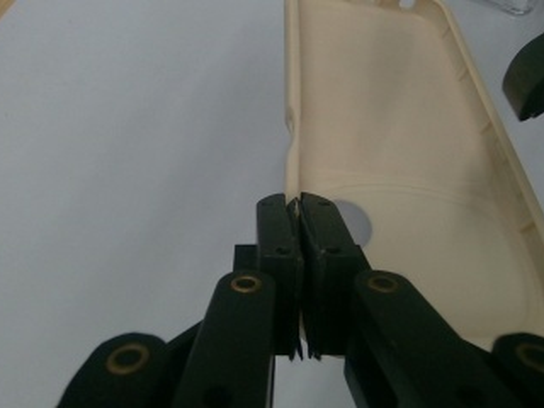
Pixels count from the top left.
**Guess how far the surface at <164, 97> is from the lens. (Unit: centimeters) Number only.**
27.1

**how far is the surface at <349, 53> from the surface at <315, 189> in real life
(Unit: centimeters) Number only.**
7.8

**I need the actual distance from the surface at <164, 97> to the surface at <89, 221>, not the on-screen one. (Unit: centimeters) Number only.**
10.5

